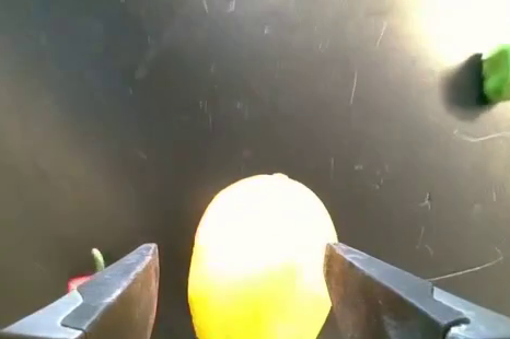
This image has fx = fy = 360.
1. In a straight line, how far is the yellow lemon from the fingertips (cm)?
About 2.1 cm
